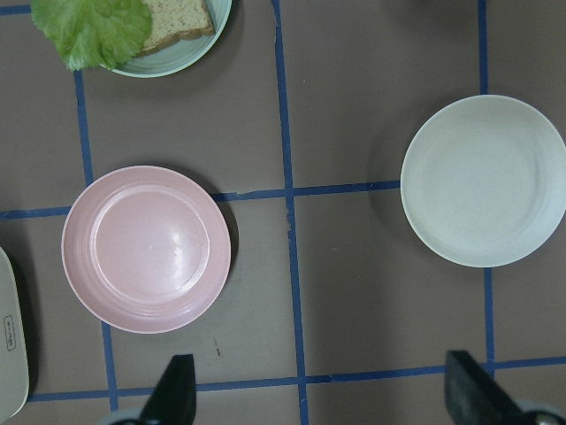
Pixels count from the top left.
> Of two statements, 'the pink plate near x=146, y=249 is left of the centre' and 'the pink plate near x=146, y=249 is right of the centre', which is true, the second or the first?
the first
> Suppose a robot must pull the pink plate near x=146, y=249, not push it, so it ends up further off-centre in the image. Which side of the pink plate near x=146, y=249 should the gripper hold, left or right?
left
